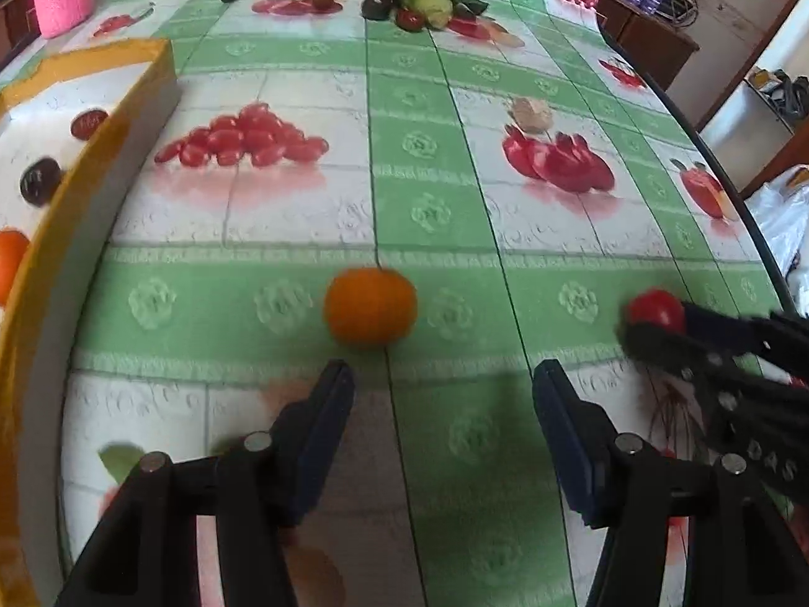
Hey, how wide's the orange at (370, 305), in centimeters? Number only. 3.2
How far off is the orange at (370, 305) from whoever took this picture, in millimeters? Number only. 117
